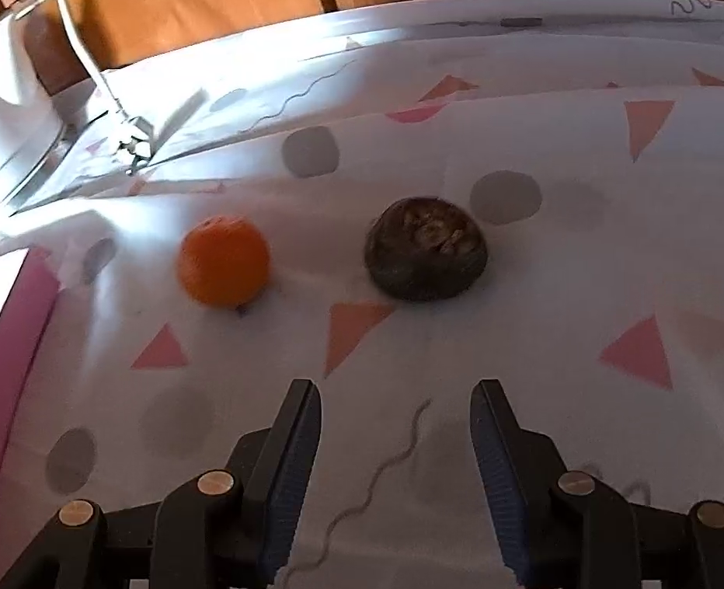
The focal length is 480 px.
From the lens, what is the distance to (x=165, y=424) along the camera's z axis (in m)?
0.168

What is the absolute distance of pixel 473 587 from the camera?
0.112 m

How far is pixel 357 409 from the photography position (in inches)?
6.14

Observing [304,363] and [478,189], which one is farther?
[478,189]

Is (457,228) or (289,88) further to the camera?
(289,88)

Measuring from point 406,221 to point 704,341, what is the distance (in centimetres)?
11.6

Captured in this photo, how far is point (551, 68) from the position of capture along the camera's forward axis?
0.765 ft

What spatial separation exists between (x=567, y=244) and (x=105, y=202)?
250mm

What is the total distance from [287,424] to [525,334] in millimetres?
93

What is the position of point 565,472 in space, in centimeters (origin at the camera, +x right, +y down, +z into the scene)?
(3.8, 3.4, 8.1)

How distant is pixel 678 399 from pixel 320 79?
0.890ft

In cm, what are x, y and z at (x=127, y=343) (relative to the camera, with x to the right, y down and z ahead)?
(-10.6, 2.3, 19.8)

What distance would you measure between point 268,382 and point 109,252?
0.140 metres

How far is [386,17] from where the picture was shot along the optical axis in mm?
299

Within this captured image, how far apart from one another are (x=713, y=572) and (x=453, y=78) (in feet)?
0.867

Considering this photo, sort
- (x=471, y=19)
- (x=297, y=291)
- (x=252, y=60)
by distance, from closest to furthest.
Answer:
(x=297, y=291) < (x=471, y=19) < (x=252, y=60)

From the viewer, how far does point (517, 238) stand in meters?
0.178

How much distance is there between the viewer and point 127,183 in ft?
0.931

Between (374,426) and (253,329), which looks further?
(253,329)

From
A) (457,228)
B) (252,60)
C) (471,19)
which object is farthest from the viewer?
(252,60)

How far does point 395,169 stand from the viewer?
0.213 meters

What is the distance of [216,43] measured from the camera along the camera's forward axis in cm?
32.9

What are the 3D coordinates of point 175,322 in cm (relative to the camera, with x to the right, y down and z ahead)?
(-8.2, 1.3, 19.8)
